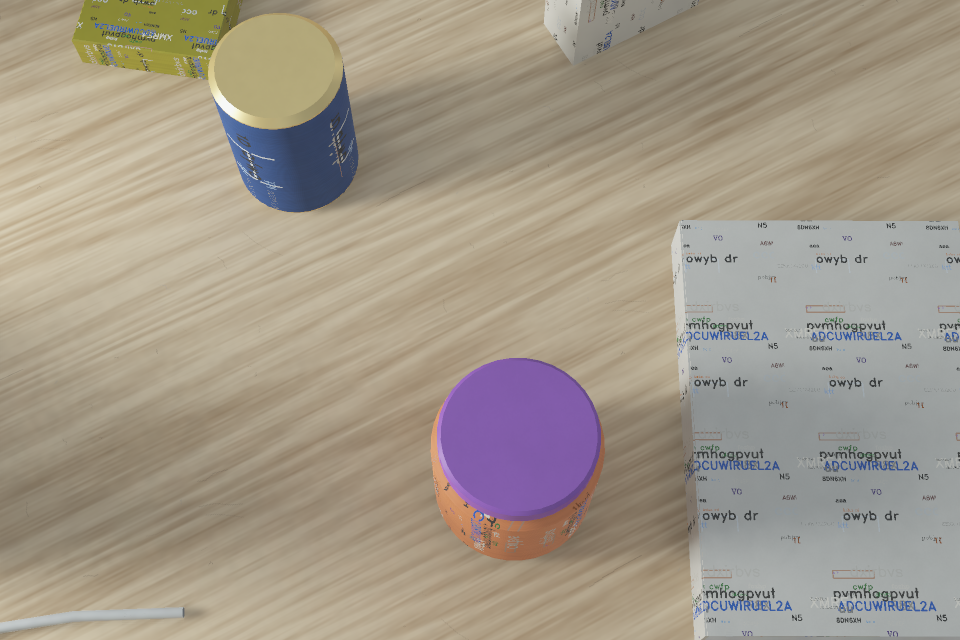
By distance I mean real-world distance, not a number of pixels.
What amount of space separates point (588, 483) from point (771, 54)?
1.135ft

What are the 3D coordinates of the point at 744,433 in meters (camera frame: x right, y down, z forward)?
(0.145, 0.062, 0.705)

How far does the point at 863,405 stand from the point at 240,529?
1.158 feet

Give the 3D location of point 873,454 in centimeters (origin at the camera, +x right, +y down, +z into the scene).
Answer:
(21.4, 7.3, 70.1)

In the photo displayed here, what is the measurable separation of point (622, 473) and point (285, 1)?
38.2 centimetres

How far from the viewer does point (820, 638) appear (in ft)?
2.25

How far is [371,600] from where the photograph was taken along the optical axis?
70.5 centimetres

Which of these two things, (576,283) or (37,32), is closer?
(576,283)

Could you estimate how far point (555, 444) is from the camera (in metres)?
0.63

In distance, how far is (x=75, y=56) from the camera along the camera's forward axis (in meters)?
0.83

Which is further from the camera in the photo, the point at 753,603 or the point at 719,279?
the point at 719,279

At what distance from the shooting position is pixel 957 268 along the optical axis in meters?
0.74

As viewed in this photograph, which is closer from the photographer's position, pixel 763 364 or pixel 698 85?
pixel 763 364

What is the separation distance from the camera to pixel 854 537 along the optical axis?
68.4 centimetres

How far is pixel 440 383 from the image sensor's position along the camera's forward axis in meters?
0.75

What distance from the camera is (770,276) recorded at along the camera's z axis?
2.426 ft
